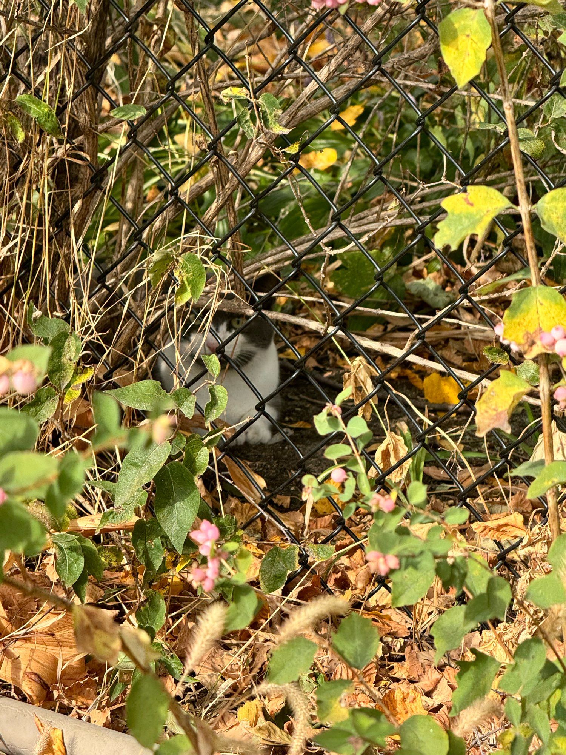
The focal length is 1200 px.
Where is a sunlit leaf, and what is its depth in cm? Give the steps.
Position in the image: (499, 402)
Edges: (477, 435), (517, 376)
Apparent size = sqrt((517 - 477)^2 + (435 - 376)^2) = 71 px
Real size: about 4.8 cm
Depth = focal length * real size / apparent size = 1200 * 4.8 / 71 = 81.1 cm
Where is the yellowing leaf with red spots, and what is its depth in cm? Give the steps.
Position in the image: (468, 214)
Edges: (434, 241), (500, 191)
Apparent size = sqrt((500 - 434)^2 + (241 - 191)^2) = 83 px
Real size: about 5.4 cm
Depth = focal length * real size / apparent size = 1200 * 5.4 / 83 = 78.1 cm
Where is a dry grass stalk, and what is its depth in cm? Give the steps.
Position in the image: (204, 637)
Edges: (176, 693), (222, 602)
Apparent size = sqrt((222 - 176)^2 + (693 - 602)^2) = 102 px
Real size: about 6.6 cm
Depth = focal length * real size / apparent size = 1200 * 6.6 / 102 = 77.6 cm
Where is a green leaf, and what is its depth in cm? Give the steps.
Position in the image: (176, 502)
Edges: (173, 461), (178, 552)
Apparent size = sqrt((178 - 173)^2 + (552 - 461)^2) = 91 px
Real size: about 7.6 cm
Depth = focal length * real size / apparent size = 1200 * 7.6 / 91 = 100.2 cm
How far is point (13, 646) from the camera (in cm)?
111.0
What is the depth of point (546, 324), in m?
0.788
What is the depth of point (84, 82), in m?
1.226
